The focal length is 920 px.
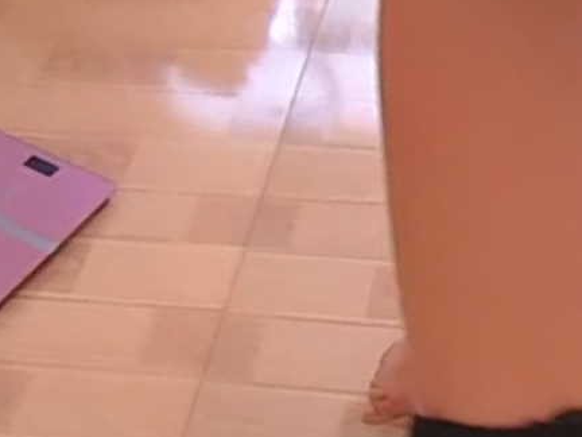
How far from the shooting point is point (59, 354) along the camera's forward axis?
3.878ft

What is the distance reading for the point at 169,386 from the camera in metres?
1.114

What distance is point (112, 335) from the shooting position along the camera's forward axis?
118.4 cm

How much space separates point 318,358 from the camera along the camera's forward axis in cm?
109.8

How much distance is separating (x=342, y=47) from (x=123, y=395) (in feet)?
2.151

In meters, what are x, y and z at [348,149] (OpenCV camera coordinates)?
(0.086, -0.095, 1.318)

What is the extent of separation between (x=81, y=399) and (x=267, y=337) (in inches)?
8.93

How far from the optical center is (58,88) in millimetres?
1513

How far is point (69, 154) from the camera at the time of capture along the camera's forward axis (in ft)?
4.633

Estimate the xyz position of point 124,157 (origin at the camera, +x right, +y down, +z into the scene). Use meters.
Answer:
(-0.230, -0.083, 1.408)

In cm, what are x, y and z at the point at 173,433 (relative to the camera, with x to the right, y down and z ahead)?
(-13.1, 24.9, 107.4)

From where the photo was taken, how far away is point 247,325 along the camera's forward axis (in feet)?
3.784

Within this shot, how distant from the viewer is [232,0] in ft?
5.393

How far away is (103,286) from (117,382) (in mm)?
150

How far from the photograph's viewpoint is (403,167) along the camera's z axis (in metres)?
0.267

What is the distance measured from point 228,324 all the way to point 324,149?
311mm
